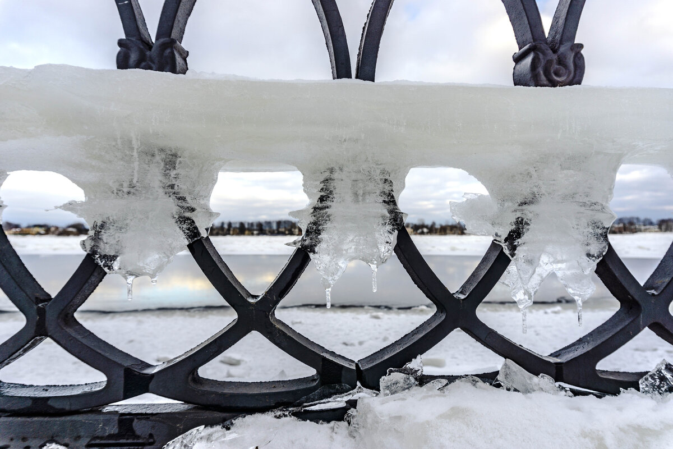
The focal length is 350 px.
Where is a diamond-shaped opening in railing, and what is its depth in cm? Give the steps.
Pixel: (157, 329)
Endpoints: (84, 326), (235, 317)
Apparent size = √((235 - 84)² + (326 - 317)²) = 151 px
Physical size ≈ 22.0 cm
Depth = focal length · physical size / apparent size = 350 · 22.0 / 151 = 51.0 cm
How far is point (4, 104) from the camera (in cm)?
11.7
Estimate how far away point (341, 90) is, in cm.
12.2
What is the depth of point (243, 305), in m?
0.14
